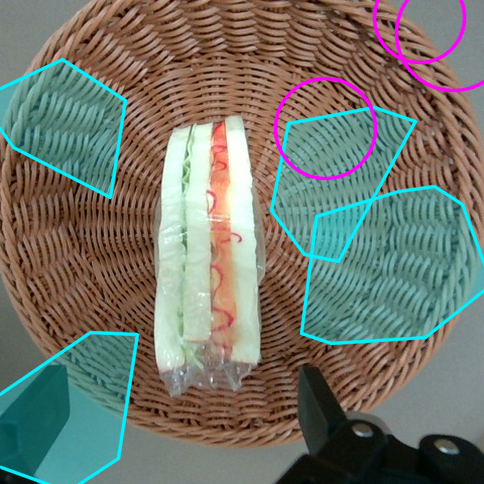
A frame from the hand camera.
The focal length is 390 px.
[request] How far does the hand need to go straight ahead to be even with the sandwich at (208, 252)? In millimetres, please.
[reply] 33 mm
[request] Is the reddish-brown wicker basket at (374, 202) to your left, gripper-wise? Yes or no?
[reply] no
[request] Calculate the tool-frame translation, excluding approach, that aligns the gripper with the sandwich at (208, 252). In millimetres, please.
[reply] right by 9 mm, up by 45 mm
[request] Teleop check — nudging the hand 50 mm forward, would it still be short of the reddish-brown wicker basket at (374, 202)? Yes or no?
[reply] yes
